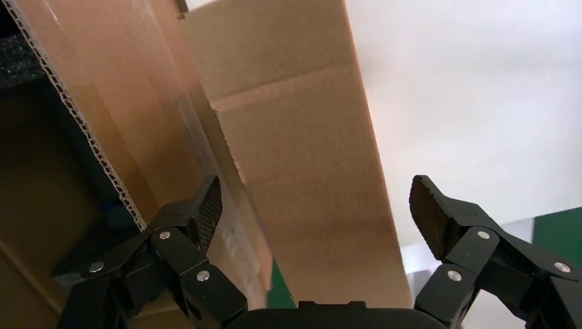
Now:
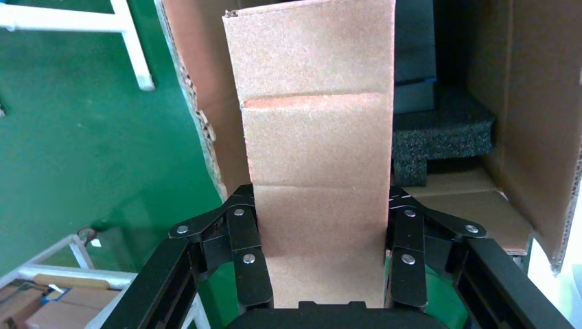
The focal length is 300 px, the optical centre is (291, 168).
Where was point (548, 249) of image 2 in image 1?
out of view
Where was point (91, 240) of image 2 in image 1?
out of view
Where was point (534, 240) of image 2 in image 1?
out of view
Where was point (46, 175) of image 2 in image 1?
out of view
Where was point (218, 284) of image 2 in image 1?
out of view
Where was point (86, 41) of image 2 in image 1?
out of view
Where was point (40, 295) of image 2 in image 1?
out of view
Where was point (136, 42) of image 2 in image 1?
out of view
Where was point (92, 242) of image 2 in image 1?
out of view
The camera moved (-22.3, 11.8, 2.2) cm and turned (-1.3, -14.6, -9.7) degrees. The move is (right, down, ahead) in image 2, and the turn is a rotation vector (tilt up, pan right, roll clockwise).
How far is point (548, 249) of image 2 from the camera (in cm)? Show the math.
Same point in image 1: out of view, so can't triangulate
Depth by eye ≈ 25.8 cm
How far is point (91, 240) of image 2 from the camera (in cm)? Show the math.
Same point in image 1: out of view, so can't triangulate
Depth by eye ≈ 176.9 cm
